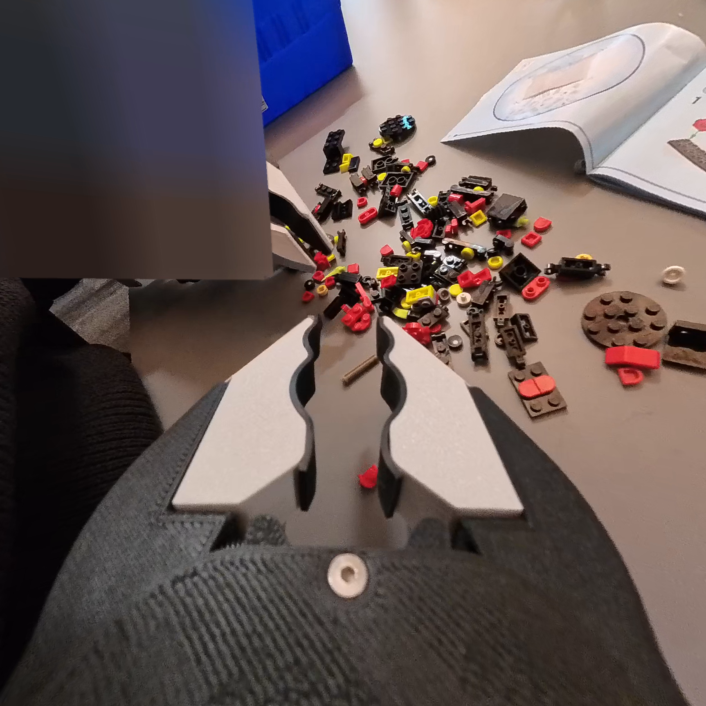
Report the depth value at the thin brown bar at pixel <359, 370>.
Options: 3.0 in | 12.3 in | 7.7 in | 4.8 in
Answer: 7.7 in
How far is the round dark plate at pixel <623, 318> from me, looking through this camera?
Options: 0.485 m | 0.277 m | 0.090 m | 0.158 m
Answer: 0.158 m
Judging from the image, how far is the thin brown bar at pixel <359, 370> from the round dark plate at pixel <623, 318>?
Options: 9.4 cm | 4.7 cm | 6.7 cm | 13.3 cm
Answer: 13.3 cm
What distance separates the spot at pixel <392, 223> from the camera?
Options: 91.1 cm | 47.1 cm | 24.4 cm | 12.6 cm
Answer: 24.4 cm
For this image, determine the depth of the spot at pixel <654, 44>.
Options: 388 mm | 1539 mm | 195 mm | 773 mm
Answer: 195 mm
